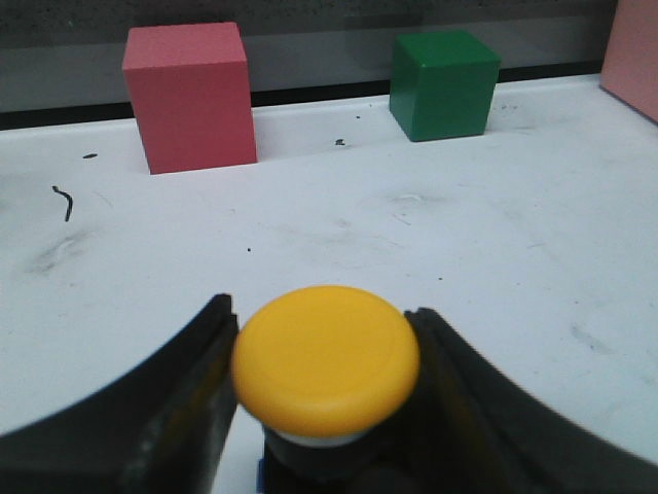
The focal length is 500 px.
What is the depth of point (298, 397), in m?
0.09
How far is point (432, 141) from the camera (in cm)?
31.4
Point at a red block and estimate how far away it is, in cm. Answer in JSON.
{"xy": [186, 74], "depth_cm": 25.2}
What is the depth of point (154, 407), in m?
0.07
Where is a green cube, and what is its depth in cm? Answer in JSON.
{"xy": [444, 77], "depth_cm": 28.9}
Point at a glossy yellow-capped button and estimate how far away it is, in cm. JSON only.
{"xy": [325, 364], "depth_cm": 9.5}
